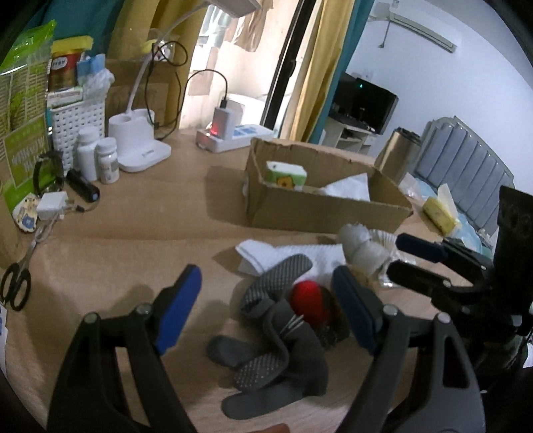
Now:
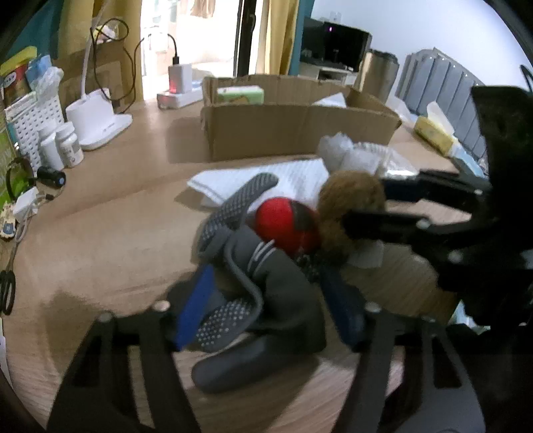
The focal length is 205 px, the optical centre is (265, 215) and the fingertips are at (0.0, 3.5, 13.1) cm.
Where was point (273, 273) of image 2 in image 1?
[301, 339]
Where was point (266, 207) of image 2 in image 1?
[302, 288]
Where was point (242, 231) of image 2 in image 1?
[282, 304]
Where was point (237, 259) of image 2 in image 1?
[275, 325]
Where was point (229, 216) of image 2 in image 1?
[272, 289]
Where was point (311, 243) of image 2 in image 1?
[331, 320]
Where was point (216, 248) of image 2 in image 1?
[259, 313]
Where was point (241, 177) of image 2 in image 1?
[278, 254]
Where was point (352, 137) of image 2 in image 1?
[369, 226]
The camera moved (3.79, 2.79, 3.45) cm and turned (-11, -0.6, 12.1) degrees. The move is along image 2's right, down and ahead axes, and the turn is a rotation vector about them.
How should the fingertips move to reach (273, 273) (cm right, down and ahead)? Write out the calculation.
In image 1: (301, 339)
Lens distortion: too large to triangulate
Depth ≈ 11.1 cm
Right of the camera = (x − centre x) × depth / focal length = (273 − 265) × 11.1 / 205 = 0.4 cm
Down from the camera = (y − centre y) × depth / focal length = (273 − 215) × 11.1 / 205 = 3.1 cm
Offset = (right, down, depth) − fingertips = (0.4, 3.1, 11.1) − (0.0, 3.5, 13.1) = (0.4, -0.4, -2.0) cm
Would closing now pinch that exact spot? yes
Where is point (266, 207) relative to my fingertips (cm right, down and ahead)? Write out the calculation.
In image 1: (302, 288)
Lens distortion: too large to triangulate
Depth ≈ 13.4 cm
Right of the camera = (x − centre x) × depth / focal length = (266 − 265) × 13.4 / 205 = 0.1 cm
Down from the camera = (y − centre y) × depth / focal length = (207 − 215) × 13.4 / 205 = -0.5 cm
Offset = (right, down, depth) − fingertips = (0.1, -0.5, 13.4) − (0.0, 3.5, 13.1) = (0.1, -4.0, 0.3) cm
Would closing now pinch that exact spot? no
